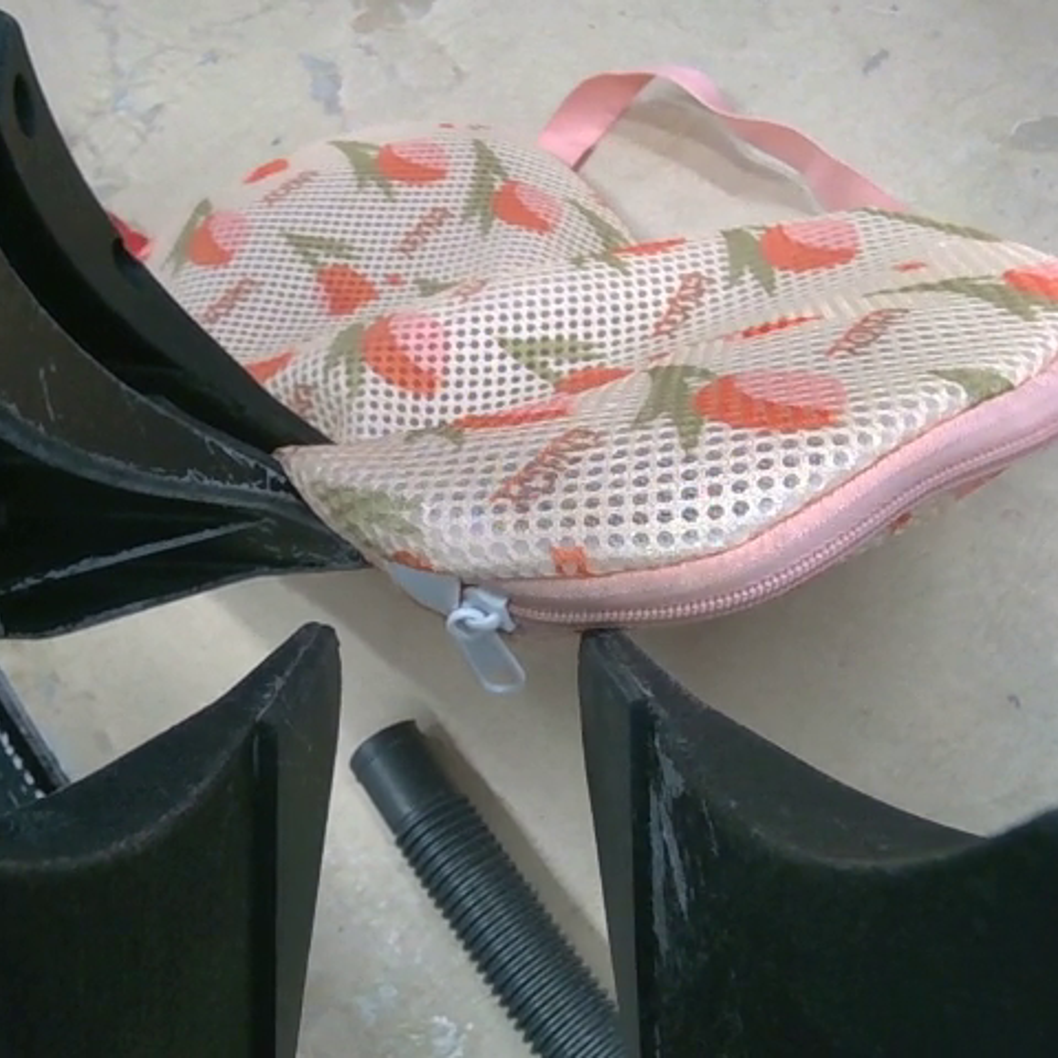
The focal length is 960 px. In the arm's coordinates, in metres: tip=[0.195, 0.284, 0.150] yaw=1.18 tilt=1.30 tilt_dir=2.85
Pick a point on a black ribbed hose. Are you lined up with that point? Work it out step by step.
Black ribbed hose: at (549, 992)
Where the gripper would land if lowered straight down: (461, 645)
Error right in the image ~ -0.023 m (as if seen from straight overhead; perspective puts the point's pixel right of the landing spot)
Error up in the image ~ -0.056 m
Image right, in the arm's axes = (cos(yaw), sin(yaw)) = (cos(1.18), sin(1.18)) = (0.381, 0.925)
Image up, in the arm's axes = (-sin(yaw), cos(yaw)) = (-0.925, 0.381)
Move = error right * image right + error up * image up = -0.023 * (0.381, 0.925) + (-0.056) * (-0.925, 0.381) = (0.043, -0.043) m
New position = tip + move = (0.195, 0.284) + (0.043, -0.043) = (0.238, 0.241) m
Length of the move = sqrt(0.043**2 + (-0.043)**2) = 0.061 m
Lined up (within 0.02 m)? 0.061 >= 0.02, so no
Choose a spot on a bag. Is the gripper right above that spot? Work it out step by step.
Bag: at (640, 419)
Where the gripper would land if lowered straight down: (461, 645)
Error right in the image ~ 0.032 m
Error up in the image ~ 0.034 m
Image right, in the arm's axes = (cos(yaw), sin(yaw)) = (cos(1.18), sin(1.18)) = (0.381, 0.925)
Image up, in the arm's axes = (-sin(yaw), cos(yaw)) = (-0.925, 0.381)
Move = error right * image right + error up * image up = 0.032 * (0.381, 0.925) + 0.034 * (-0.925, 0.381) = (-0.019, 0.043) m
New position = tip + move = (0.195, 0.284) + (-0.019, 0.043) = (0.176, 0.327) m
Length of the move = sqrt((-0.019)**2 + 0.043**2) = 0.047 m
Lined up (within 0.02 m)? 0.047 >= 0.02, so no
